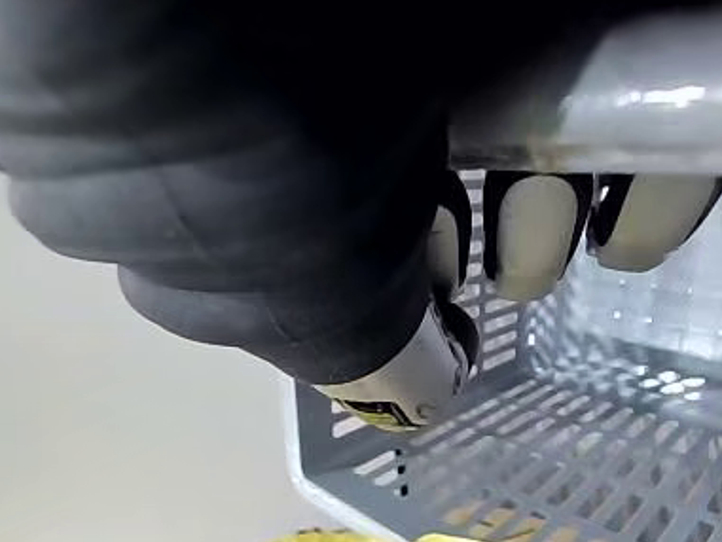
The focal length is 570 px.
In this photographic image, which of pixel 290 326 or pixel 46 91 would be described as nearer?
pixel 46 91

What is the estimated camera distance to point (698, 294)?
14.42 inches

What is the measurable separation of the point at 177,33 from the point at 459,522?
0.906 ft

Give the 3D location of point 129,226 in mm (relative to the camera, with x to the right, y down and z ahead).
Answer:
(-22, -4, 60)

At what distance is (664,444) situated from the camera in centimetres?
32.8

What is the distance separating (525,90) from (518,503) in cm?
26.9

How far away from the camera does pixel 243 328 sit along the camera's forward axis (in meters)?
0.074

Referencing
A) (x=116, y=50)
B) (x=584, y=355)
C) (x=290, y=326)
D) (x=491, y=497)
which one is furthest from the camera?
(x=584, y=355)

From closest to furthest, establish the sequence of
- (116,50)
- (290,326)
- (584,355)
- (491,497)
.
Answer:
(116,50)
(290,326)
(491,497)
(584,355)

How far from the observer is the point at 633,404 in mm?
380

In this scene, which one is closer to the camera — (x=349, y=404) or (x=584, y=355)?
(x=349, y=404)

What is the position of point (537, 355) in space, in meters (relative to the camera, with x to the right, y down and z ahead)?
(0.139, 0.065, 0.436)

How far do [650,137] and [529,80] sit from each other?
16 millimetres

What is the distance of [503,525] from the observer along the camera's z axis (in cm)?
27.2

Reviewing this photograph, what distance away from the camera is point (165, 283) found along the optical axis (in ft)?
0.228

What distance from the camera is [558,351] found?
0.432m

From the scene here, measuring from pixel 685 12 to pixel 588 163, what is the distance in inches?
0.74

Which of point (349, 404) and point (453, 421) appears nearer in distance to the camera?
point (349, 404)

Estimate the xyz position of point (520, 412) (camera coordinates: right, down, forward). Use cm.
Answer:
(10.8, 9.5, 37.2)

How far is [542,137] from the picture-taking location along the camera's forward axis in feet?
0.244

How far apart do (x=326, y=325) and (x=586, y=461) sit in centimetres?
29.8

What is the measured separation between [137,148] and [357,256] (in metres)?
0.024

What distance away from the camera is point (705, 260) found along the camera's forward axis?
36.1cm
